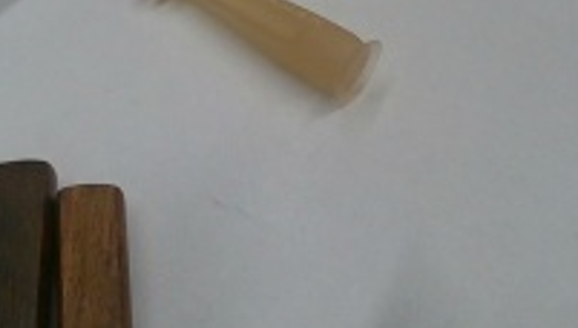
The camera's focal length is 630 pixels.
**Question:** Who's closer to the camera, the surface at (30, 286) or the surface at (142, 105)? Answer in a sentence.
**Answer:** Of the surface at (30, 286) and the surface at (142, 105), the lower depth value goes to the surface at (30, 286).

**Question:** Does the surface at (570, 283) appear closer to the camera than the small tan-handled spoon at (265, 15) in this picture?
**Answer:** yep

**Question:** Report the depth value at the surface at (553, 67). (in cm) Answer in a sentence.
**Answer:** The distance between the camera and the surface at (553, 67) comes out to 22.1cm.

**Question:** What depth does the camera see the surface at (452, 139) at in cm? Tell me briefly.
**Answer:** The surface at (452, 139) is at a depth of 19.0cm.

**Question:** What's the length of the vector from the surface at (130, 234) to the small tan-handled spoon at (265, 15) in cm? Answer in a sentence.
**Answer:** The actual distance between the surface at (130, 234) and the small tan-handled spoon at (265, 15) is close to 8.4cm.

